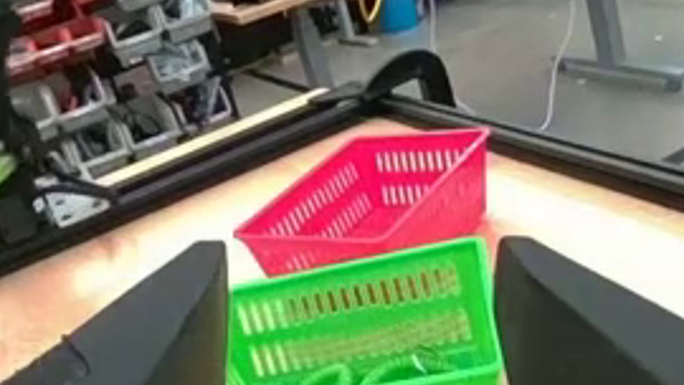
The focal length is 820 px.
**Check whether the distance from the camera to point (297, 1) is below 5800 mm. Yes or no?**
Yes.

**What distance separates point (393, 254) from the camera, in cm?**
About 42.6 cm.

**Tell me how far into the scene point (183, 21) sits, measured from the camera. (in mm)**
About 2259 mm.

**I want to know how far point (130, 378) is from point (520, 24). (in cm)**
About 436.0 cm.

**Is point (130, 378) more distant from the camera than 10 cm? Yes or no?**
No.

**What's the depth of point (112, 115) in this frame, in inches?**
About 91.7 in.

